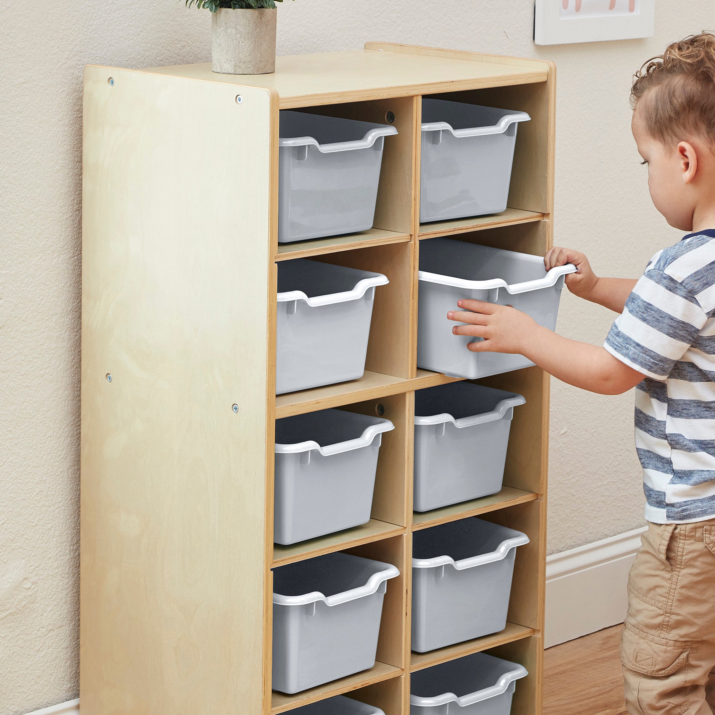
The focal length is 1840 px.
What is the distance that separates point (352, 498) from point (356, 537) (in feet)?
0.18

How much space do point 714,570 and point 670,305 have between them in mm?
361

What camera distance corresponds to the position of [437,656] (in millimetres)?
2639

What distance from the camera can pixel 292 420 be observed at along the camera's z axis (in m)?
2.70

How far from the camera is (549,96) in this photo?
261 cm

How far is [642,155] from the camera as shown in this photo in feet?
8.50

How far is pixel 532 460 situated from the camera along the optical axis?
272 centimetres

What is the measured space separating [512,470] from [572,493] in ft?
2.36

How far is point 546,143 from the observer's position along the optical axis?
104 inches

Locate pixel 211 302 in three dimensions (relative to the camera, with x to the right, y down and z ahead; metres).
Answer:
(-0.19, -0.07, 2.39)

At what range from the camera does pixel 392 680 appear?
262 cm

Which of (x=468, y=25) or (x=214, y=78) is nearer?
(x=214, y=78)

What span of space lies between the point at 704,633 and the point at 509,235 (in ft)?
2.17

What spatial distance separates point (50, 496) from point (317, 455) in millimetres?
452

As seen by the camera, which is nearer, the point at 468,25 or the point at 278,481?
the point at 278,481

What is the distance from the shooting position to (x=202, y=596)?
247cm

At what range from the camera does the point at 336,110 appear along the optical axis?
2621mm

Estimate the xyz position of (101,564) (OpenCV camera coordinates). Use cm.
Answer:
(-36, 29, 263)

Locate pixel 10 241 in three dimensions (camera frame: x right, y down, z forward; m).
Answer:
(-0.47, -0.16, 2.53)

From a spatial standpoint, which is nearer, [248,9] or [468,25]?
[248,9]

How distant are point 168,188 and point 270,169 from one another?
0.20m
